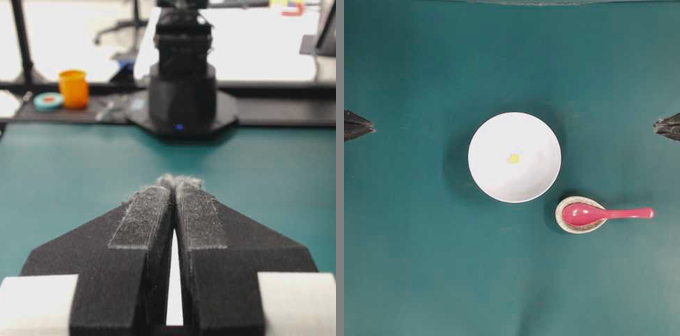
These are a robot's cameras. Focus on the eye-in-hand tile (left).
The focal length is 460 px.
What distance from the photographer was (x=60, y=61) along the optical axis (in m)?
1.143

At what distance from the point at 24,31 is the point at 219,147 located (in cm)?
53.2

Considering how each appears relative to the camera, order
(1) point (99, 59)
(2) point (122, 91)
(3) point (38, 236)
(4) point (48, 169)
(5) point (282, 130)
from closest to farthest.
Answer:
(3) point (38, 236), (4) point (48, 169), (5) point (282, 130), (2) point (122, 91), (1) point (99, 59)

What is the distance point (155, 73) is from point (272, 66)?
44.7cm

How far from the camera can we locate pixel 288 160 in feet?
2.406

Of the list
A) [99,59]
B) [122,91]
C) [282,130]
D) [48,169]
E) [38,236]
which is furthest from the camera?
[99,59]

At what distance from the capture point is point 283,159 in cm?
73.5

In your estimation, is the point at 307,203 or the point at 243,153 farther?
the point at 243,153

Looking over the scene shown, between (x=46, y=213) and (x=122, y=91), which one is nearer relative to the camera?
(x=46, y=213)

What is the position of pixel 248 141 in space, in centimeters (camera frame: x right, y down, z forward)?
(14.0, -4.7, 79.0)

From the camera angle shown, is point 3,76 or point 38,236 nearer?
point 38,236

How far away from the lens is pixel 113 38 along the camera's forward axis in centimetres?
131.9

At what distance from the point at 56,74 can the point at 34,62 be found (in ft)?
0.340

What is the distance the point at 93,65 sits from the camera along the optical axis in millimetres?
1119

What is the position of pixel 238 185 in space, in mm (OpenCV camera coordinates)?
(104, 26, 669)

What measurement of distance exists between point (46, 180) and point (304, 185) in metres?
0.383

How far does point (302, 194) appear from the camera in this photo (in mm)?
650

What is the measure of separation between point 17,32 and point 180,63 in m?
0.449

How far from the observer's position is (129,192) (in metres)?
0.654

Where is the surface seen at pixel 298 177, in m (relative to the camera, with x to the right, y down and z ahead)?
(0.199, 0.014, 0.690)

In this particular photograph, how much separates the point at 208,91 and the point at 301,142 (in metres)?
0.183

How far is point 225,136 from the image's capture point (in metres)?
0.804

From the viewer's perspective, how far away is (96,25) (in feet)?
4.643
